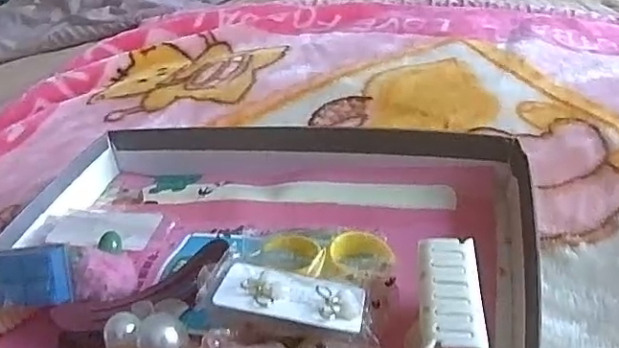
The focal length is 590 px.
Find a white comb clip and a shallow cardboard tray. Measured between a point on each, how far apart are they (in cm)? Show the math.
White comb clip: at (453, 304), depth ≈ 24.3 cm
Shallow cardboard tray: at (527, 299), depth ≈ 25.6 cm
Difference across the image ≈ 3.8 cm
Depth difference = 25.6 − 24.3 = 1.3 cm
Straight-line distance = √(difference across the image² + depth difference²) = √(3.8² + 1.3²) = 4.0 cm
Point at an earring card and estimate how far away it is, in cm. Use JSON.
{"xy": [290, 299], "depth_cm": 25.5}
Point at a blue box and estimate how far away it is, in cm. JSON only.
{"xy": [29, 275], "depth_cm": 28.1}
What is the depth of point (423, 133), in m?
0.373
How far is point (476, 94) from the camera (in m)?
0.505
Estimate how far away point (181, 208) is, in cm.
39.5
